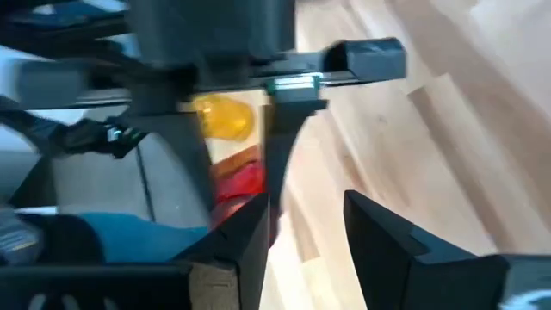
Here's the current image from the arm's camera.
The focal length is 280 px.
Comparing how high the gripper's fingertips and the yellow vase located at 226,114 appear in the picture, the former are lower.
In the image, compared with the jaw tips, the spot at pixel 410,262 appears lower.
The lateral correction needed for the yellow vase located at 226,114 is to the left.
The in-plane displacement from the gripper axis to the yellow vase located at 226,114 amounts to 8.8 cm to the left and 3.0 cm down.
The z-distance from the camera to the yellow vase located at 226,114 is 39.7 cm.
